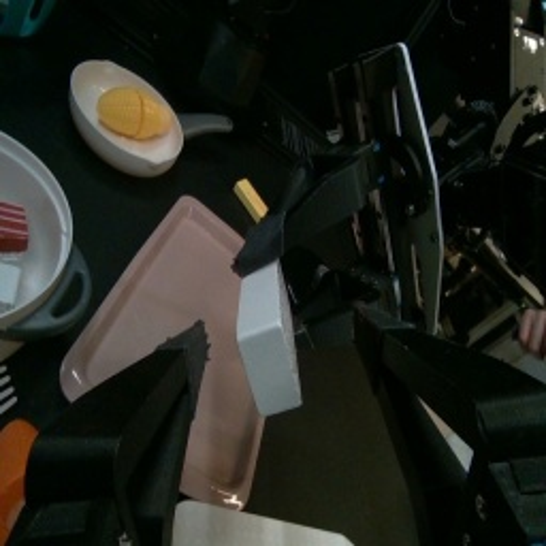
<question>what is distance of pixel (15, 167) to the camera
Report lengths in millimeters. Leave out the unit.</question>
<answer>230</answer>
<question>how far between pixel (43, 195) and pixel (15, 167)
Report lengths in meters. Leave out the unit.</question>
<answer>0.023</answer>
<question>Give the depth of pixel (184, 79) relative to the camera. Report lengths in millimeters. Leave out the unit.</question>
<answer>486</answer>
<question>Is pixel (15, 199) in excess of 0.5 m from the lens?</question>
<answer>No</answer>
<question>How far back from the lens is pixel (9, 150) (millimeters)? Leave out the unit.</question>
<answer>228</answer>
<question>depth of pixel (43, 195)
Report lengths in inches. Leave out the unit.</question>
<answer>9.2</answer>
